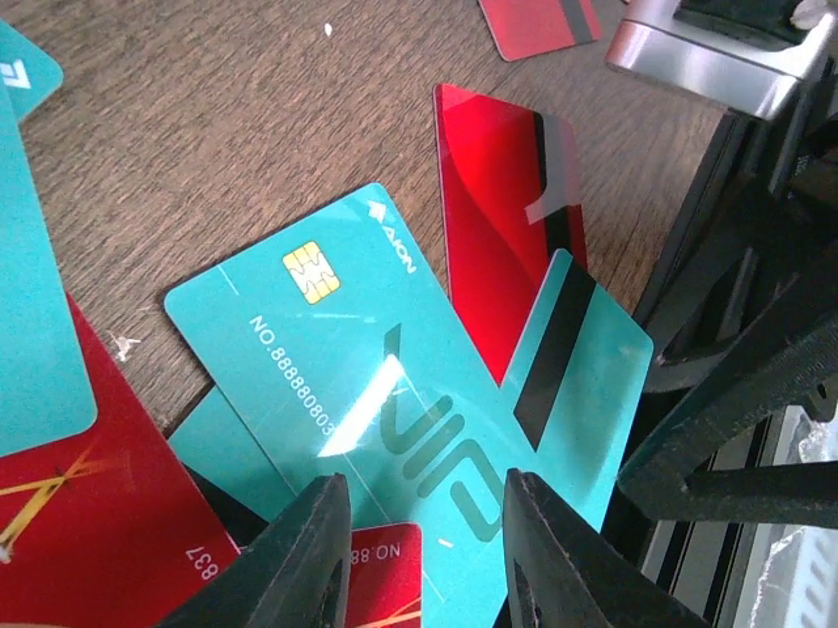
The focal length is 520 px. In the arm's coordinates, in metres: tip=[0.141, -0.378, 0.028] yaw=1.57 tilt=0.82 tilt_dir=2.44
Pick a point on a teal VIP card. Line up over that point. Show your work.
Teal VIP card: at (343, 380)
Where the gripper would land: (384, 493)
Offset right in the image: about -0.010 m
Offset up in the image: about 0.024 m
Image right, in the arm's axes = (cos(yaw), sin(yaw)) = (cos(1.57), sin(1.57)) = (0.001, 1.000)
Image up, in the arm's axes = (-sin(yaw), cos(yaw)) = (-1.000, 0.001)
Move = offset right * image right + offset up * image up = -0.010 * (0.001, 1.000) + 0.024 * (-1.000, 0.001) = (-0.024, -0.010) m
Target = tip + move = (0.141, -0.378) + (-0.024, -0.010) = (0.117, -0.388) m
Length of the move = sqrt((-0.024)^2 + (-0.010)^2) = 0.026 m
Lined up to begin with (within 0.02 m)? 0.026 >= 0.02, so no
